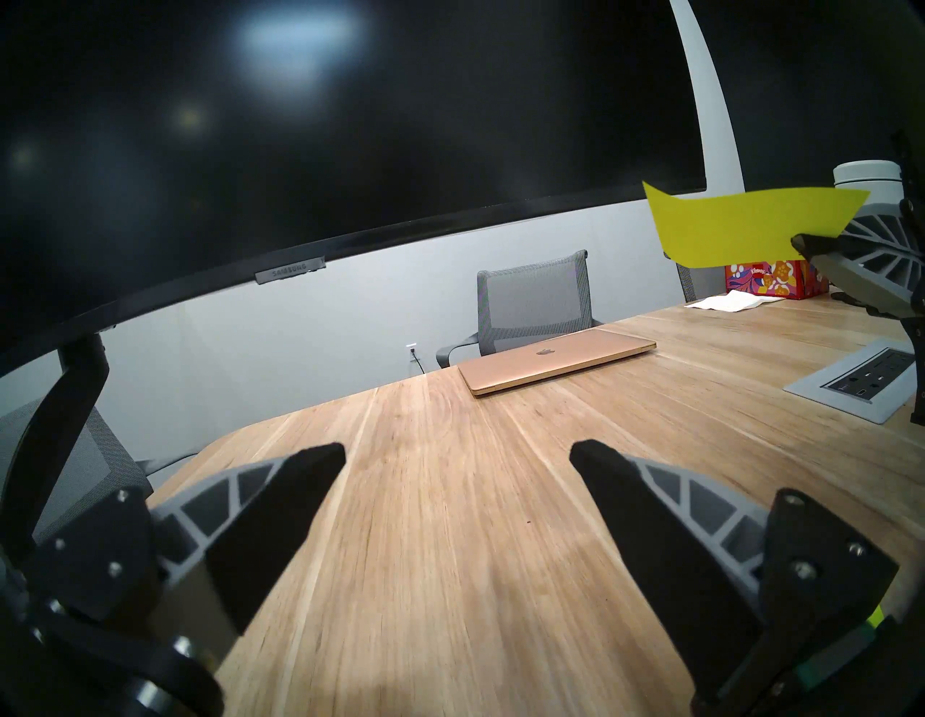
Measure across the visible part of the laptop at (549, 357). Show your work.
Physical size: about 30.6 cm
Edges: (465, 380), (632, 336)
Size in pixels = sqrt((632 - 465)^2 + (380 - 336)^2) = 173 px
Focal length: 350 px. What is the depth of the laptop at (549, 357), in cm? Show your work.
Depth = focal length * physical size / size in pixels = 350 * 30.6 / 173 = 61.9 cm
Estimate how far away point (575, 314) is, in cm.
125.4
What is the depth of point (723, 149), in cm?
256.4
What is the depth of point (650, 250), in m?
2.623
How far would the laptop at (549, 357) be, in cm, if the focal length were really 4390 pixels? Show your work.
Depth = focal length * physical size / size in pixels = 4390 * 30.6 / 173 = 776.5 cm
